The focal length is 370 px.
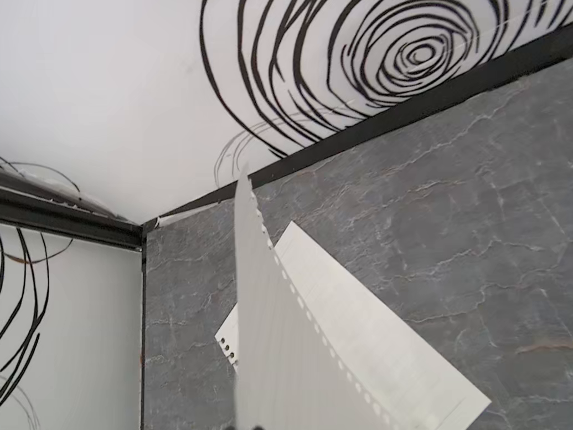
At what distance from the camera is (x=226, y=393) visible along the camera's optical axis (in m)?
0.370

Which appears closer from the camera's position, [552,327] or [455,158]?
[552,327]

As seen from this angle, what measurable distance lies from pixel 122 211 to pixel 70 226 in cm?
7.5

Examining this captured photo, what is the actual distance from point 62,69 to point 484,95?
337mm

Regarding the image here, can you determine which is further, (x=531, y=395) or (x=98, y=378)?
(x=98, y=378)

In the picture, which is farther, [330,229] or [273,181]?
[273,181]

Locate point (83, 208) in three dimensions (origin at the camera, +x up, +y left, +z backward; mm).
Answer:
(8, 282, -484)

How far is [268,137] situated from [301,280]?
0.145 m

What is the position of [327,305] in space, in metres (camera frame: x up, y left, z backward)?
(-0.076, -0.034, -0.333)

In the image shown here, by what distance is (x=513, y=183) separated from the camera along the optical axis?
282 millimetres

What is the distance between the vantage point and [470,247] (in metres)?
0.286

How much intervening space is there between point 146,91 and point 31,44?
0.092 m

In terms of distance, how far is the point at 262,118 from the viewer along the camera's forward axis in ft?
1.225

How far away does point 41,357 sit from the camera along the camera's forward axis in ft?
1.344

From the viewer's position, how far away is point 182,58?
0.302m

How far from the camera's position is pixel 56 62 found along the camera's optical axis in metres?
0.288

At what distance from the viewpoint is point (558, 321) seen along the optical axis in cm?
25.0

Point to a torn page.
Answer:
[292,381]

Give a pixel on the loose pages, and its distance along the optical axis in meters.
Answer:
(378, 341), 0.303 meters
